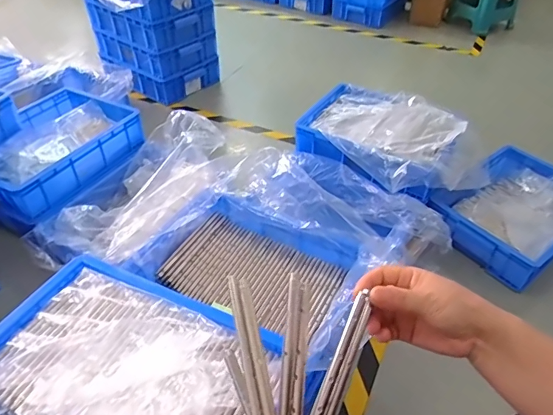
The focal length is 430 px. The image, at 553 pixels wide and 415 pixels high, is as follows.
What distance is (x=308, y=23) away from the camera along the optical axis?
2369 mm

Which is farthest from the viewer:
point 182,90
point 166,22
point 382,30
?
point 382,30

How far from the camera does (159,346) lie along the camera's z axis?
58.2 cm

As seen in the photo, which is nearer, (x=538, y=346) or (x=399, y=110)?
(x=538, y=346)

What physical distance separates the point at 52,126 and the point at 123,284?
838 millimetres

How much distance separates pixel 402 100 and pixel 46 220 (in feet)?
3.231

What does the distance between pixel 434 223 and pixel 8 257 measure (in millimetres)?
1153

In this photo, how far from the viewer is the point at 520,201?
1162mm

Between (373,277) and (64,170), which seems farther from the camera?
(64,170)

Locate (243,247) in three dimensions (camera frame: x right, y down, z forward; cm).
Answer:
(-7.1, 8.7, 94.8)

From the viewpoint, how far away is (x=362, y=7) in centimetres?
224.1

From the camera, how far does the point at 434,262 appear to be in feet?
3.540

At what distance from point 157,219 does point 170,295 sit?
1.442 ft

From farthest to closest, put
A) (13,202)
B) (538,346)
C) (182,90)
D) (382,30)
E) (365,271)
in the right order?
(382,30), (182,90), (13,202), (365,271), (538,346)

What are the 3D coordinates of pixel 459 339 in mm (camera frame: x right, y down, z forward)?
(158, 114, 368)

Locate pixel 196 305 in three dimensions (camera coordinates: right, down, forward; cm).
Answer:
(-11.6, 14.3, 64.2)

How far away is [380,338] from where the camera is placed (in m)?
0.396

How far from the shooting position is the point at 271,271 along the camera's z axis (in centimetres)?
89.8

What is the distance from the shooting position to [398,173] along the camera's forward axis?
40.11 inches

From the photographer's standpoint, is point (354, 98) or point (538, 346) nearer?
point (538, 346)

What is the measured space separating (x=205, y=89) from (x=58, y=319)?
1.352m

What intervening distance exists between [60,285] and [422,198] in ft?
2.755

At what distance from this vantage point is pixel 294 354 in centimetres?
34.6
